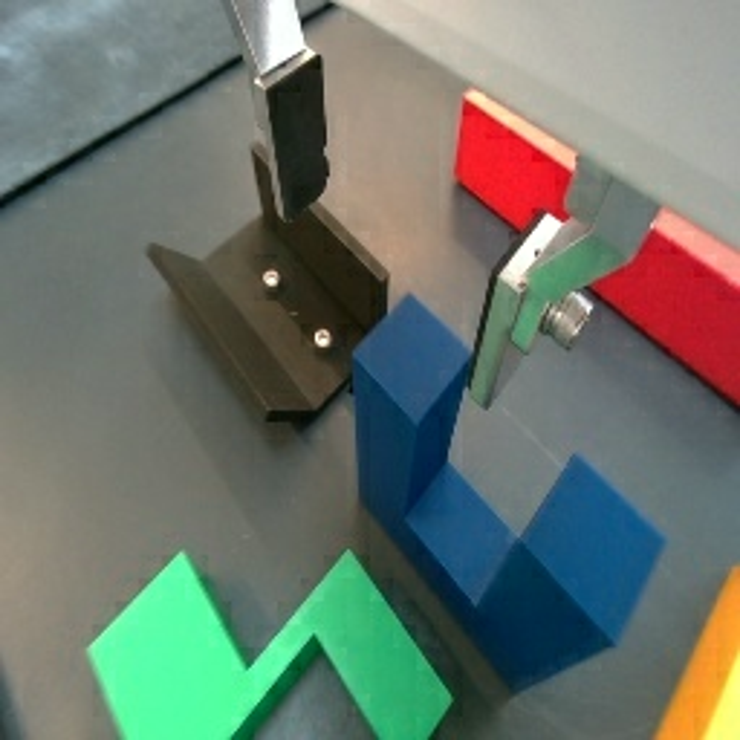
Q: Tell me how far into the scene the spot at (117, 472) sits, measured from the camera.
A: 247 mm
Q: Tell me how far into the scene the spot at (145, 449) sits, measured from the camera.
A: 253 mm
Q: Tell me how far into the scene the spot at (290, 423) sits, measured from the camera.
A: 259 mm
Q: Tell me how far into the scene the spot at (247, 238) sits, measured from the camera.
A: 312 mm
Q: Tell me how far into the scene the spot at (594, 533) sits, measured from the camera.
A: 129 mm
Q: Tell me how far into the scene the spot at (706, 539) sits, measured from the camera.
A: 227 mm
